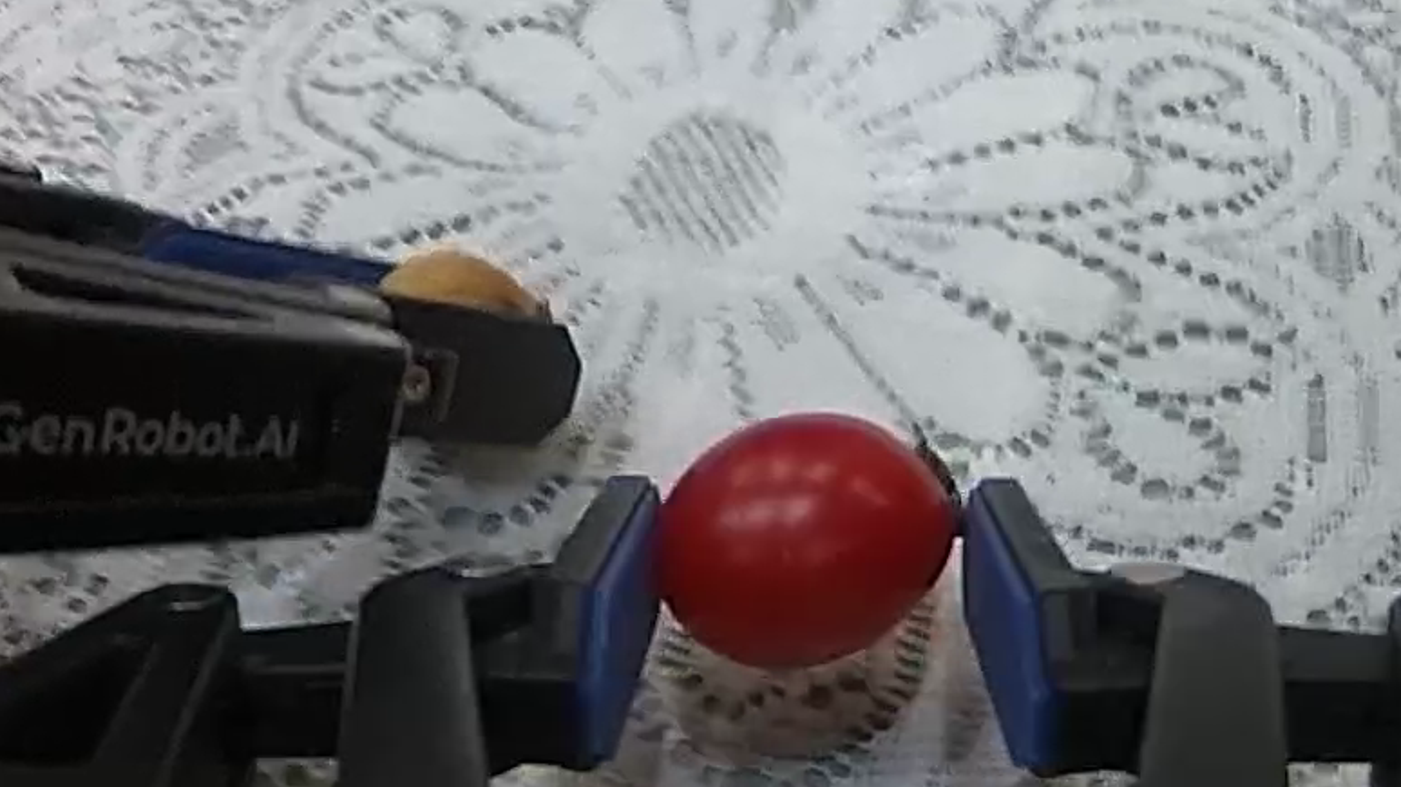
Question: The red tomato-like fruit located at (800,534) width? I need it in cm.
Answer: 3.0cm

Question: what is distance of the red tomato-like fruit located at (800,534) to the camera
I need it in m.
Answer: 0.133m

